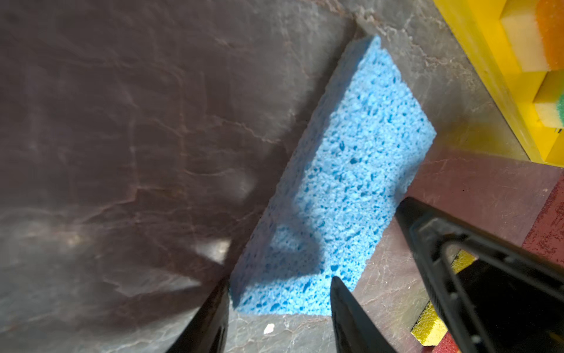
**Question:** gripper-frame offset to the blue sponge at (369, 135)? [centimetres] Say it as you would aloud.
**Answer:** right four centimetres, up six centimetres, forward three centimetres

